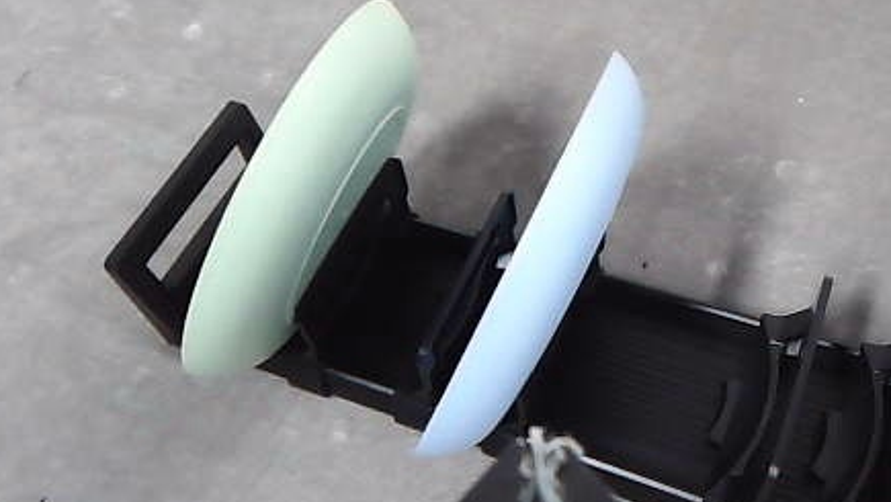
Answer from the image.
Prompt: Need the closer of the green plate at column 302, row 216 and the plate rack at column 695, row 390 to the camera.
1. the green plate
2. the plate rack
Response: 1

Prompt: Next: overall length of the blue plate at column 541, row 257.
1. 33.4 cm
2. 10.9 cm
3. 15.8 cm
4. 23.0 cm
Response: 3

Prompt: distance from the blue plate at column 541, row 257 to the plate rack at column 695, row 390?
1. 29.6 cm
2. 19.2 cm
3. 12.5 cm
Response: 2

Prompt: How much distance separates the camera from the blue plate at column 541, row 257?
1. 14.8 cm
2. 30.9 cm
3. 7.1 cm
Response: 2

